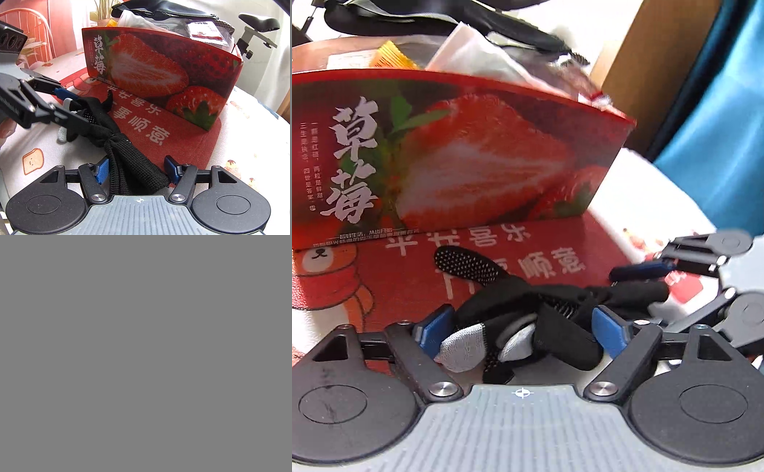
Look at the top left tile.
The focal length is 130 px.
Ranking the point at (240, 121) and the point at (59, 157) by depth, the farther comes out as the point at (240, 121).
Ranking the point at (25, 89) and the red mat near (180, 141) by depth, the farther comes out as the red mat near (180, 141).
Ranking the open box near (163, 76) and the point at (36, 65) by depth, the farther comes out as the point at (36, 65).
Ranking the point at (173, 124) and the point at (97, 59) by depth, the farther comes out as the point at (97, 59).
The straight-line distance between the red mat near (180, 141) and the open box near (163, 76) is 4 inches.
From the point at (59, 157) to the point at (240, 121) it is 13 inches.
The point at (192, 31) has a depth from the camera of 6 inches.
